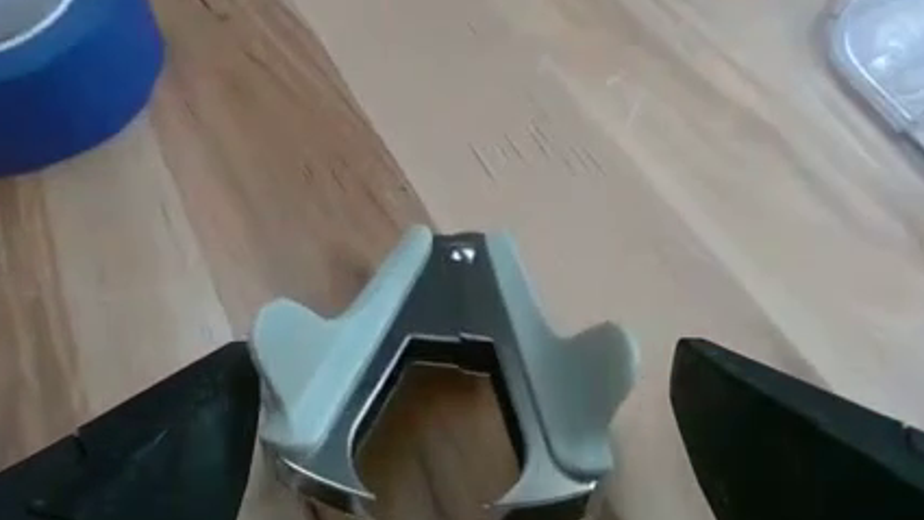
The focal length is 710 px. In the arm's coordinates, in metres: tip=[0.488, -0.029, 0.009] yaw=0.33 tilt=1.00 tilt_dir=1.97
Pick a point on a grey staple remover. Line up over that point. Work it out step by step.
Grey staple remover: pixel (438, 353)
Spot straight below the gripper: (479, 365)
Offset right in the picture ≈ -0.007 m
Offset up in the picture ≈ 0.002 m
Picture right, in the arm's axes = (cos(yaw), sin(yaw)) = (cos(0.33), sin(0.33)) = (0.946, 0.324)
Picture up, in the arm's axes = (-sin(yaw), cos(yaw)) = (-0.324, 0.946)
Move = offset right · picture right + offset up · picture up = -0.007 · (0.946, 0.324) + 0.002 · (-0.324, 0.946) = (-0.007, 0.000) m
Goal = tip + move = (0.488, -0.029) + (-0.007, 0.000) = (0.481, -0.029) m
Length of the move = √((-0.007)² + 0.000²) = 0.007 m
Lined up to begin with (within 0.02 m)? 0.007 < 0.02, so yes
